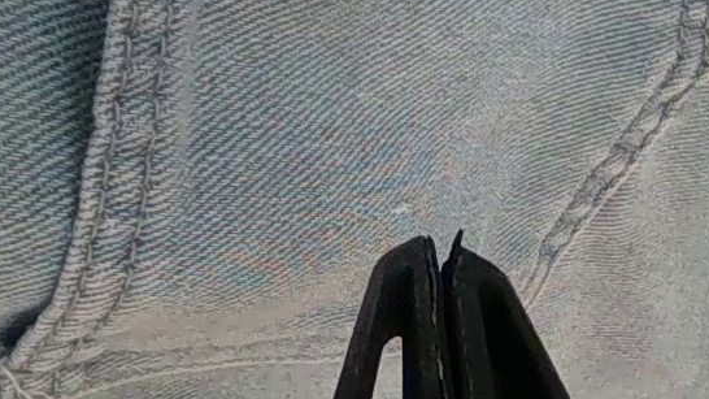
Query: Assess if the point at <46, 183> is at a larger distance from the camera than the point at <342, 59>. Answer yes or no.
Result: no
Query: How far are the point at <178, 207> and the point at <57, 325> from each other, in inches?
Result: 1.0
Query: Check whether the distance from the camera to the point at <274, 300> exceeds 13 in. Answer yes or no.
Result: no
